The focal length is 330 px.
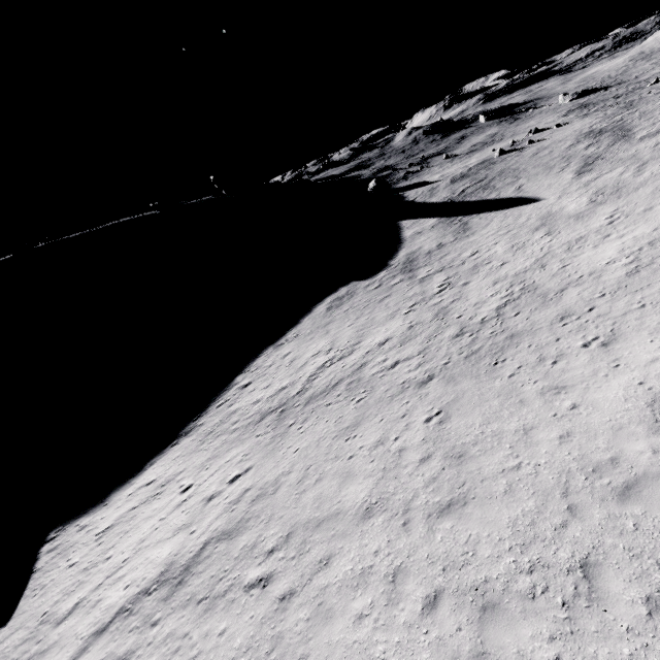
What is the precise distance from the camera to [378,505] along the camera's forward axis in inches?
412

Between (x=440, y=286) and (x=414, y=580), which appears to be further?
(x=440, y=286)

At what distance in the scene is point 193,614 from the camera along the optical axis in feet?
34.0

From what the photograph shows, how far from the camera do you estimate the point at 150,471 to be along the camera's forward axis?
67.8 ft

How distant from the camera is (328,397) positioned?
17.8 metres

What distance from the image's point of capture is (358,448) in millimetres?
13273

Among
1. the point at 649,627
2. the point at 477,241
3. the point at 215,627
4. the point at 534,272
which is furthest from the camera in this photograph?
the point at 477,241

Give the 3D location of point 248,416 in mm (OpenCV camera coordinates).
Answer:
(-5155, 5414, 20750)

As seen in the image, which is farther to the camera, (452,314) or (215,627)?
(452,314)

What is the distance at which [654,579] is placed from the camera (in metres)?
6.26

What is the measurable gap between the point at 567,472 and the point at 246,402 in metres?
18.3

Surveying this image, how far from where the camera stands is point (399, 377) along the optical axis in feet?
53.4

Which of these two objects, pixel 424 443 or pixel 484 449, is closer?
pixel 484 449

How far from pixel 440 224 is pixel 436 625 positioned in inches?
1556

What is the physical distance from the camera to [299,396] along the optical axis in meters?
19.6

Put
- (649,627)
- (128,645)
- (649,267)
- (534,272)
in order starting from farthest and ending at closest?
(534,272), (649,267), (128,645), (649,627)

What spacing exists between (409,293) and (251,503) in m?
18.5

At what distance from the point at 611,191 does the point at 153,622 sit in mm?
37153

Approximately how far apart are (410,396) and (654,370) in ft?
26.1

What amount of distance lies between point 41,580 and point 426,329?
76.7 ft

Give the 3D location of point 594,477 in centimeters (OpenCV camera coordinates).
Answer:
(664, 371, 828)

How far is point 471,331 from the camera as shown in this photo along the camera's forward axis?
17.1 meters

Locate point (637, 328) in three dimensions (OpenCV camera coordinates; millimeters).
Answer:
(11252, -57, 12062)
